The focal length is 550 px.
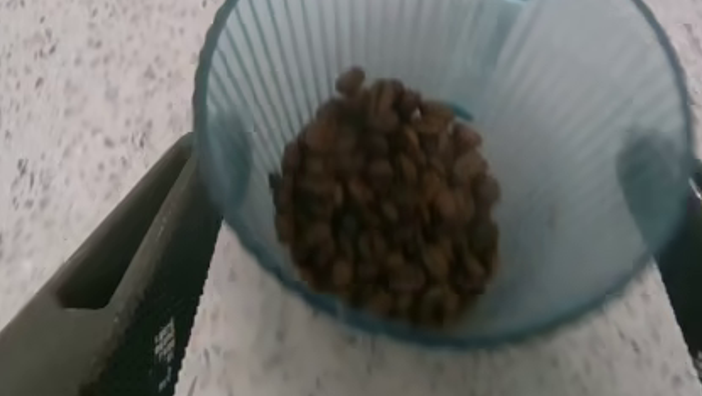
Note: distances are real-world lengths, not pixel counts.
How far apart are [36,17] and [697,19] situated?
0.275 metres

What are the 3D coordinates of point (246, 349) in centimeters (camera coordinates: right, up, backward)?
(-3.3, -4.8, -18.0)

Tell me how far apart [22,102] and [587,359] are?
22.0cm

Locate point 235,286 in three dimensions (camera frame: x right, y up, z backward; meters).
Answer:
(-0.038, -0.029, -0.186)

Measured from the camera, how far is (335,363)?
179 millimetres

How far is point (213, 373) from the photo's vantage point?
0.584ft

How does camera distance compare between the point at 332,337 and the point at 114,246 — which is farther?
the point at 332,337

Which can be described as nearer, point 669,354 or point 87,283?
point 87,283

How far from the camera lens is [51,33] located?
0.218m

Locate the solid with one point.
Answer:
(389, 200)

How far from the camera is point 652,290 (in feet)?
0.609

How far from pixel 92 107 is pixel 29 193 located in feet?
0.122

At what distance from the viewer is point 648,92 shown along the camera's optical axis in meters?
0.103

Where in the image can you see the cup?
(592, 82)

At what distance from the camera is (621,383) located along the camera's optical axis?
6.93 inches

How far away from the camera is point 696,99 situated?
0.212 meters

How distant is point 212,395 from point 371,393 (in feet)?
0.162

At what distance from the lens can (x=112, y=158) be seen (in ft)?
0.660

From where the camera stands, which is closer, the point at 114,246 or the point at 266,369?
the point at 114,246
